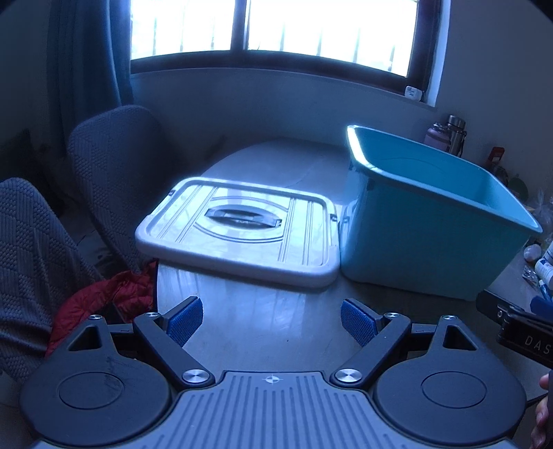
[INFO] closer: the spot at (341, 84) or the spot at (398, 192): spot at (398, 192)
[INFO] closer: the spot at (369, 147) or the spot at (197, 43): spot at (369, 147)
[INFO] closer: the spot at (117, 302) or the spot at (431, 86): spot at (117, 302)
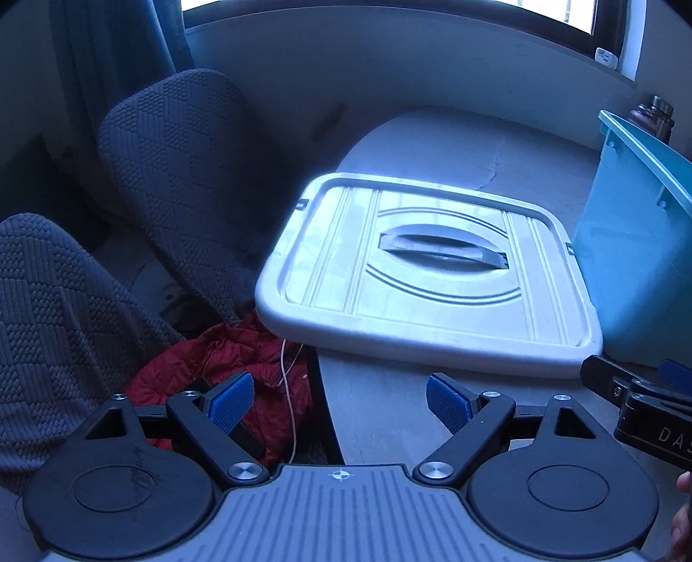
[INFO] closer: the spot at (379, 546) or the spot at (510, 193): spot at (379, 546)
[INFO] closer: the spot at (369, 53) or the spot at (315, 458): spot at (315, 458)
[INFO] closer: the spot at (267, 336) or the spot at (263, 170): spot at (267, 336)
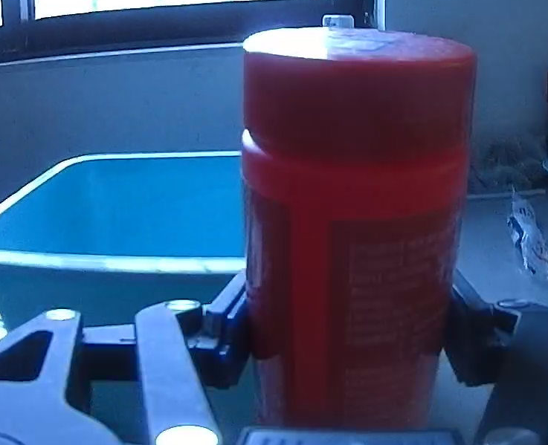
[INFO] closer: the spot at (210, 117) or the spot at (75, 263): spot at (75, 263)
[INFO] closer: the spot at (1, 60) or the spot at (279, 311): spot at (279, 311)
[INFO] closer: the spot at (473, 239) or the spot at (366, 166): spot at (366, 166)
